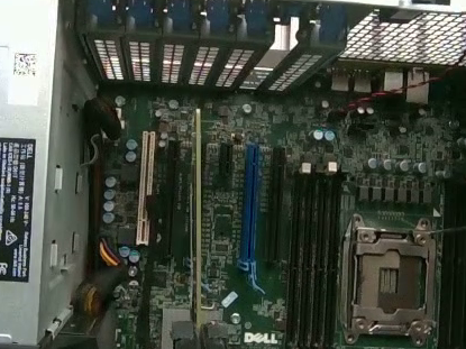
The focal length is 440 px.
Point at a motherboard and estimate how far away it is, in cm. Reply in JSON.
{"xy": [314, 221], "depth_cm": 35.0}
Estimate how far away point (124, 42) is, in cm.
25.5
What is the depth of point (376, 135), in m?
0.356
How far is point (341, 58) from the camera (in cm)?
31.9
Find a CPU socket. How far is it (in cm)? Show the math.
Pixel: (390, 264)
Edge pixels: (386, 335), (390, 230)
Span in the image = sqrt((390 - 386)^2 + (335 - 230)^2) = 105 px
Actual span ≈ 8.3 cm
Depth = focal length * actual span / span in the image = 440 * 8.3 / 105 = 34.8 cm
